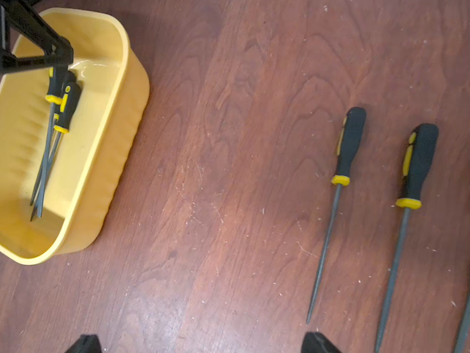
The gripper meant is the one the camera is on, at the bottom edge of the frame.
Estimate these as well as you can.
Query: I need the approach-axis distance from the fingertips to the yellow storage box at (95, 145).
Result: ~16.9 centimeters
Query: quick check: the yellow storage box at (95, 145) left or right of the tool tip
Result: left
